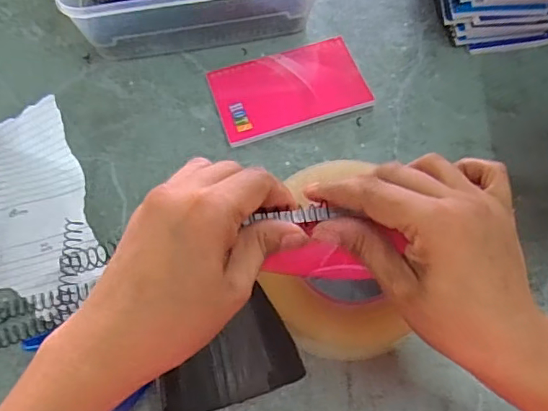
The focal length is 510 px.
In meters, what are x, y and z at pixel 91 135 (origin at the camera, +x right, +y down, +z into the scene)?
(-0.159, -0.060, 0.445)

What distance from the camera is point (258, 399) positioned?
0.346 metres

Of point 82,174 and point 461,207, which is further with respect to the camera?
point 82,174

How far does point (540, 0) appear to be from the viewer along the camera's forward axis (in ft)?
1.435

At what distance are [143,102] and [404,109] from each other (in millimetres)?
232

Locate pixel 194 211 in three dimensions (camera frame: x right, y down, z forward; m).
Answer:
(-0.033, 0.003, 0.209)

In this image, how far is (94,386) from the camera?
7.65 inches

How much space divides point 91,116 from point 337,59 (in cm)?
22.8

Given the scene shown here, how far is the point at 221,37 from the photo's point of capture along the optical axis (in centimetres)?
48.0

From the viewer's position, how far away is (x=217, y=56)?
48.3cm

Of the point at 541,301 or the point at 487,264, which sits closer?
the point at 487,264

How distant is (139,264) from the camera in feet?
0.675

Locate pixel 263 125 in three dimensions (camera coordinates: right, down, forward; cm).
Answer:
(-0.9, -6.8, 44.0)

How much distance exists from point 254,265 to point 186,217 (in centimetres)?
4.6

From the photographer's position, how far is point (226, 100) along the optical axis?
450mm

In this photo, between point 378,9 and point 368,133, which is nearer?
point 368,133

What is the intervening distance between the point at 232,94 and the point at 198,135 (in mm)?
48

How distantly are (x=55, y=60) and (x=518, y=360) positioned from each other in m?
0.461

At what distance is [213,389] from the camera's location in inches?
12.70

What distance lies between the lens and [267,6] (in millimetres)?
454

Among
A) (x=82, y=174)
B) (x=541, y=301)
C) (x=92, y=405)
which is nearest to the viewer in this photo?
(x=92, y=405)

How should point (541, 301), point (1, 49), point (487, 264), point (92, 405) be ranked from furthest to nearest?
point (1, 49)
point (541, 301)
point (487, 264)
point (92, 405)

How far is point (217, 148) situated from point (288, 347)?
0.192m
